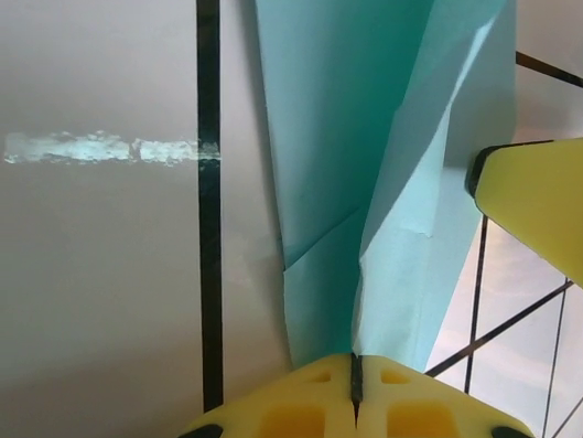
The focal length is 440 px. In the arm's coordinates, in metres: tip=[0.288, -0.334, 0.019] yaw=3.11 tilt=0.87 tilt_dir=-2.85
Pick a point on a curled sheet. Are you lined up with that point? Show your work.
Curled sheet: pixel (388, 45)
Spot straight below the gripper: (326, 362)
Gap right in the picture ≈ 0.015 m
Gap up in the picture ≈ 0.070 m
Picture right, in the arm's axes = (cos(yaw), sin(yaw)) = (cos(3.11), sin(3.11)) = (-1.000, 0.032)
Picture up, in the arm's axes = (-sin(yaw), cos(yaw)) = (-0.032, -1.000)
Move = gap right · picture right + gap up · picture up = 0.015 · (-1.000, 0.032) + 0.070 · (-0.032, -1.000) = (-0.017, -0.070) m
New position = tip + move = (0.288, -0.334) + (-0.017, -0.070) = (0.271, -0.404) m
Length of the move = √((-0.017)² + (-0.070)²) = 0.072 m
Lined up (within 0.02 m)? 0.072 ≥ 0.02, so no
